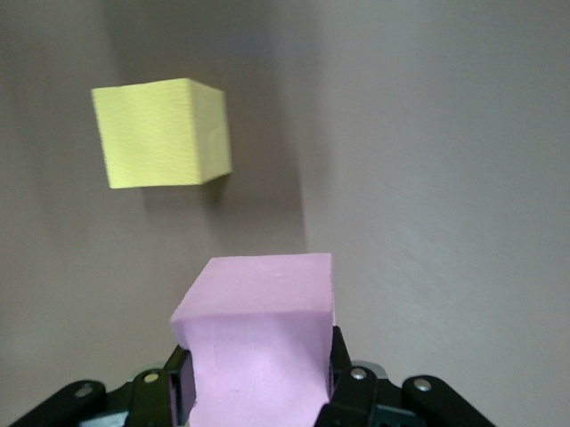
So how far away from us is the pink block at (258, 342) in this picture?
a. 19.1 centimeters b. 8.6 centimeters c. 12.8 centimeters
c.
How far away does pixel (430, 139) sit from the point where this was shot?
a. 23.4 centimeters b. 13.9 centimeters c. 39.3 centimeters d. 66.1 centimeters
a.
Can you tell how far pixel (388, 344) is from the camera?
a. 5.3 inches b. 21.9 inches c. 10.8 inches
c.
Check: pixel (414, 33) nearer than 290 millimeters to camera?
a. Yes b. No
a.
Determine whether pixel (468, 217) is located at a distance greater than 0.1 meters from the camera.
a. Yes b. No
a.
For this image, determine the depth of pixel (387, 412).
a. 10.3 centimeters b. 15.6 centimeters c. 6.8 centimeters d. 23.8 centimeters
a.
